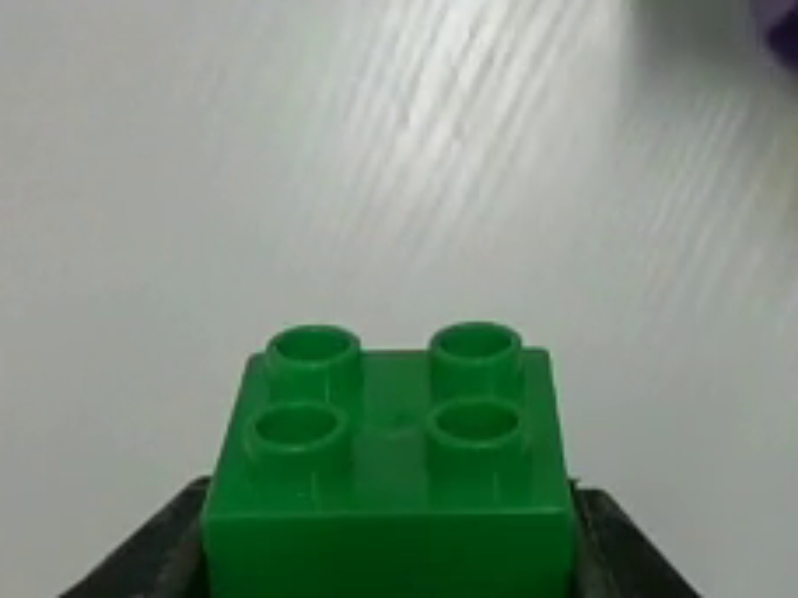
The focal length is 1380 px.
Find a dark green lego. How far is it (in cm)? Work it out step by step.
Pixel: (390, 505)
Edge pixels: (203, 510), (571, 504)
Size in pixels = sqrt((571 - 203)**2 + (510 - 504)**2) = 368 px
Real size ~ 3.2 cm
Distance = focal length * real size / size in pixels = 1380 * 3.2 / 368 = 12.0 cm
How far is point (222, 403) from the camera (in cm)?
27.3
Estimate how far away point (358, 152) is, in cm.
27.1
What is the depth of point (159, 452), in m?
0.273
